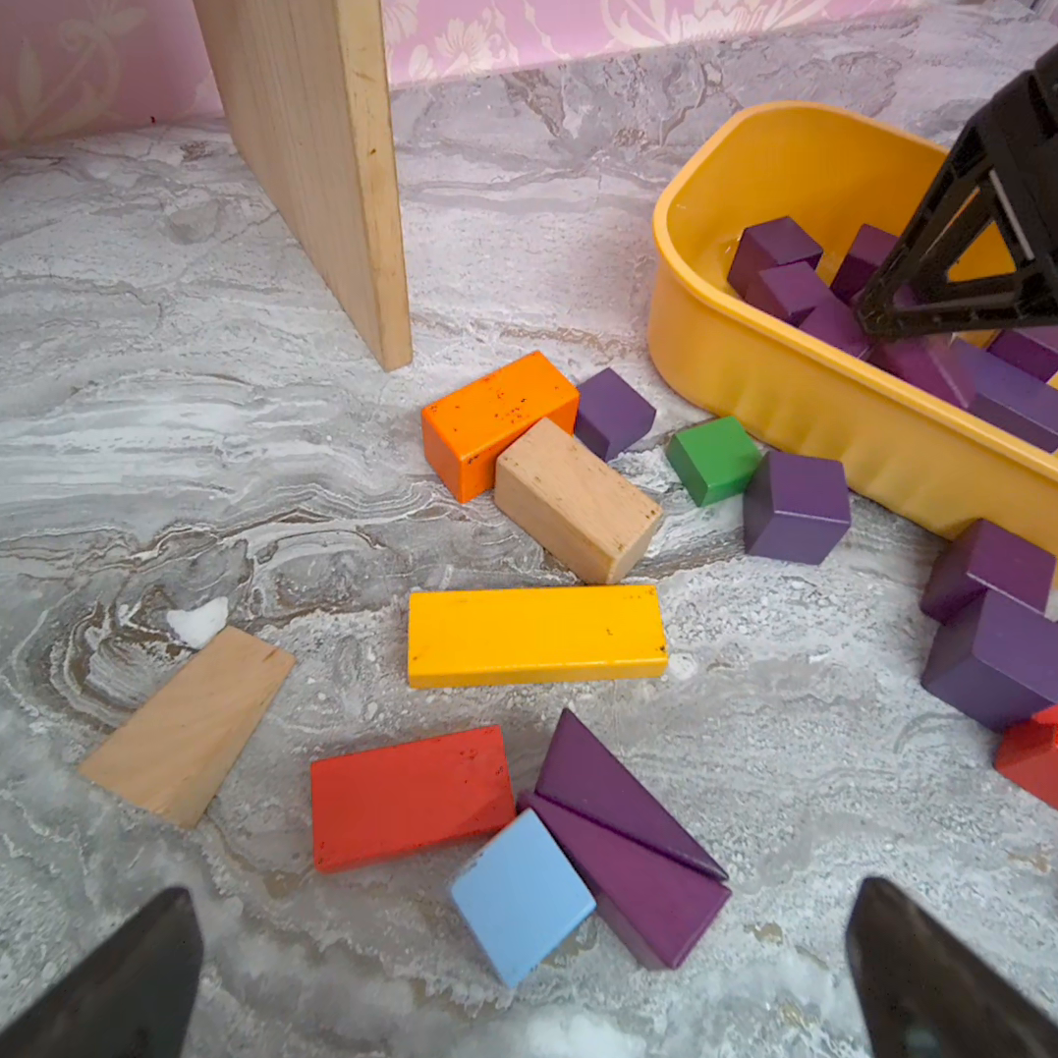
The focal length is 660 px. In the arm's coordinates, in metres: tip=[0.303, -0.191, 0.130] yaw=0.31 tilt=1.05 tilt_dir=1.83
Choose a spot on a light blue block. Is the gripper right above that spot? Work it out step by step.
Light blue block: pixel (525, 902)
Spot straight below the gripper: (495, 948)
Error right in the image: about 0.007 m
Error up in the image: about 0.010 m
Image right, in the arm's axes = (cos(yaw), sin(yaw)) = (cos(0.31), sin(0.31)) = (0.952, 0.305)
Image up, in the arm's axes = (-sin(yaw), cos(yaw)) = (-0.305, 0.952)
Move = error right * image right + error up * image up = 0.007 * (0.952, 0.305) + 0.010 * (-0.305, 0.952) = (0.004, 0.012) m
Goal = tip + move = (0.303, -0.191) + (0.004, 0.012) = (0.307, -0.179) m
Length of the move = sqrt(0.004^2 + 0.012^2) = 0.013 m
Lined up (within 0.02 m)? 0.013 < 0.02, so yes
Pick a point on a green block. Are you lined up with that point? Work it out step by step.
Green block: pixel (714, 456)
Spot straight below the gripper: (495, 948)
Error right in the image: about 0.088 m
Error up in the image: about 0.168 m
Image right, in the arm's axes = (cos(yaw), sin(yaw)) = (cos(0.31), sin(0.31)) = (0.952, 0.305)
Image up, in the arm's axes = (-sin(yaw), cos(yaw)) = (-0.305, 0.952)
Move = error right * image right + error up * image up = 0.088 * (0.952, 0.305) + 0.168 * (-0.305, 0.952) = (0.033, 0.187) m
Goal = tip + move = (0.303, -0.191) + (0.033, 0.187) = (0.336, -0.004) m
Length of the move = sqrt(0.033^2 + 0.187^2) = 0.190 m
Lined up (within 0.02 m)? 0.190 >= 0.02, so no
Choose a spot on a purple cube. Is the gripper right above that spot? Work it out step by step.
Purple cube: pixel (800, 488)
Spot straight below the gripper: (495, 948)
Error right in the image: about 0.113 m
Error up in the image: about 0.142 m
Image right, in the arm's axes = (cos(yaw), sin(yaw)) = (cos(0.31), sin(0.31)) = (0.952, 0.305)
Image up, in the arm's axes = (-sin(yaw), cos(yaw)) = (-0.305, 0.952)
Move = error right * image right + error up * image up = 0.113 * (0.952, 0.305) + 0.142 * (-0.305, 0.952) = (0.064, 0.170) m
Goal = tip + move = (0.303, -0.191) + (0.064, 0.170) = (0.367, -0.021) m
Length of the move = sqrt(0.064^2 + 0.170^2) = 0.182 m
Lined up (within 0.02 m)? 0.182 >= 0.02, so no
